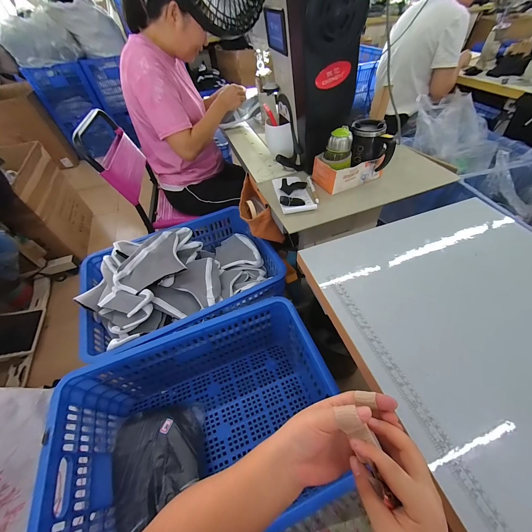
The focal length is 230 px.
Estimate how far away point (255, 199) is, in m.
0.722
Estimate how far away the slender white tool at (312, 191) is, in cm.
67.5
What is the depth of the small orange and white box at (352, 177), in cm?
68.4
